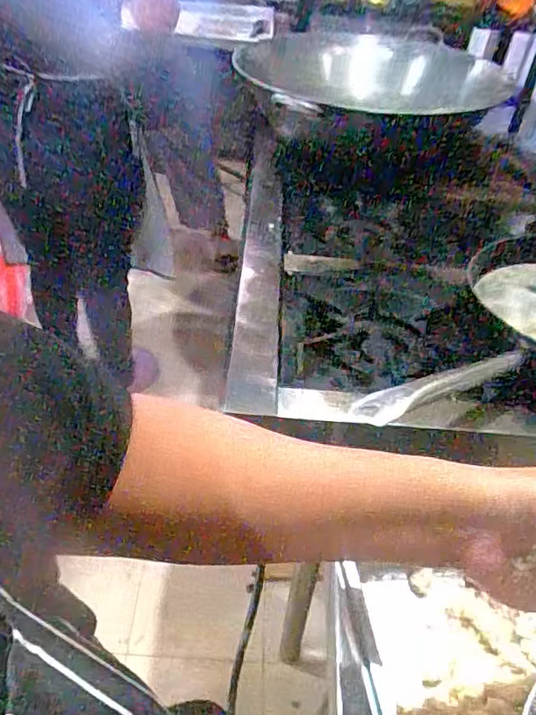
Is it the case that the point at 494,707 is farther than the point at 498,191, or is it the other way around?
the point at 498,191

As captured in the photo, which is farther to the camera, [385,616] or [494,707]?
[385,616]

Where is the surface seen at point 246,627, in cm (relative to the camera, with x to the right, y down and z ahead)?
(-4.8, 62.3, 119.8)

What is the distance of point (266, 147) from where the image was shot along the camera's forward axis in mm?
1106

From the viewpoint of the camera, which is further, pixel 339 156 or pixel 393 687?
pixel 339 156

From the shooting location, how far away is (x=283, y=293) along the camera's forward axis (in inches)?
34.22

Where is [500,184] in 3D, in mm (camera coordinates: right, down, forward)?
(522, -373, 1335)

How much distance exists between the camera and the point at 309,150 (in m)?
1.149

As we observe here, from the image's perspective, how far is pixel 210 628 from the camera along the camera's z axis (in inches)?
47.32

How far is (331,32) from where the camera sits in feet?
5.597

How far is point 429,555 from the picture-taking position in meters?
0.276

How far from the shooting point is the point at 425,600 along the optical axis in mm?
438

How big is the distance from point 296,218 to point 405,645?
3.010 feet

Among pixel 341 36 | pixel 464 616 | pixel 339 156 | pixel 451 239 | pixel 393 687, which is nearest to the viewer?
pixel 393 687

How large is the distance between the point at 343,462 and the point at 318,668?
1.086 m

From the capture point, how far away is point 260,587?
1259 mm

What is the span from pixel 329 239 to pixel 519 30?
0.902m

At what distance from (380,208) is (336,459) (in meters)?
1.067

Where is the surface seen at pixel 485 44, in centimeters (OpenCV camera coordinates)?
(63.7, -89.3, 180.4)

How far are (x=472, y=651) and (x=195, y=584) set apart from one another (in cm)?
99.6

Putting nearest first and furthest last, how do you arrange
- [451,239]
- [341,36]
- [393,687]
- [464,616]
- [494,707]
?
[494,707], [393,687], [464,616], [451,239], [341,36]

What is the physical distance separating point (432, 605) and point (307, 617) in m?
0.880

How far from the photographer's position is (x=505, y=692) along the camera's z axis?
0.344 meters
